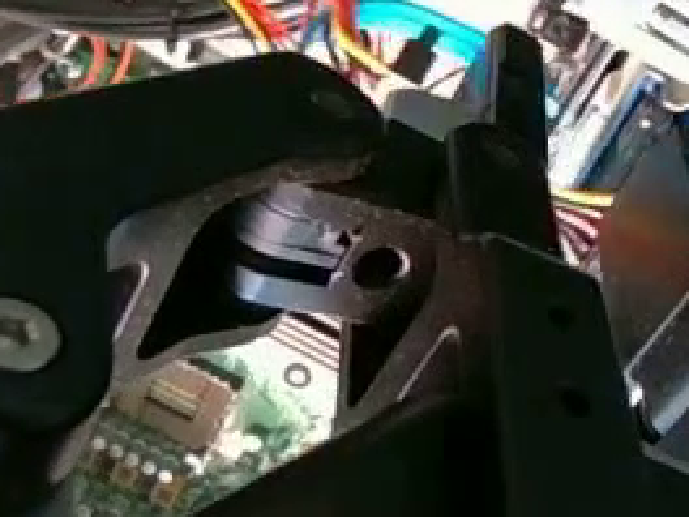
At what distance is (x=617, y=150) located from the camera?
0.611ft

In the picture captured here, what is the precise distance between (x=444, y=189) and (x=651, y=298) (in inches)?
1.65

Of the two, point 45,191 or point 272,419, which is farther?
point 272,419

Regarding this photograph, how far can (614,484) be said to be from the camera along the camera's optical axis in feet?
0.246

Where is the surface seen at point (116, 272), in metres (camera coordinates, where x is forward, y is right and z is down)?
(0.092, -0.019, 0.001)

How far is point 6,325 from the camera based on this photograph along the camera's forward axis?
76 mm

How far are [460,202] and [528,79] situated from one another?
0.041 m

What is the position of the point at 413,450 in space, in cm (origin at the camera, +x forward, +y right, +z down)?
(8.2, 0.6, 1.5)

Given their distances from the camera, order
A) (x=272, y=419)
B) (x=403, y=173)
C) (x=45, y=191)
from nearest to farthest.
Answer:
(x=45, y=191) → (x=403, y=173) → (x=272, y=419)

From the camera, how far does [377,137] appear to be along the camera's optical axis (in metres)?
0.111

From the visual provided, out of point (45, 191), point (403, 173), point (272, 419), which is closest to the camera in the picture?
point (45, 191)

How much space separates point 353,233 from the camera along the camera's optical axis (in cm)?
11.2

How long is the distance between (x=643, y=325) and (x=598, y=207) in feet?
0.190

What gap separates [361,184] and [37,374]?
0.046 metres

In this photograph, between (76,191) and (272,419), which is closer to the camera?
(76,191)

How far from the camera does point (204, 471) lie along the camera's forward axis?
44.2 cm

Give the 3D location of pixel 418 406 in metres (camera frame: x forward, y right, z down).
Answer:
(0.087, 0.006, 0.012)

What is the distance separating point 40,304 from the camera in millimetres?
79

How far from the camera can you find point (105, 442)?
1.452 feet

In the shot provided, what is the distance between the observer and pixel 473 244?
0.097 metres

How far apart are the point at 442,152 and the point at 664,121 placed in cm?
7.4

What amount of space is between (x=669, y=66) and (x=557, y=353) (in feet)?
0.292
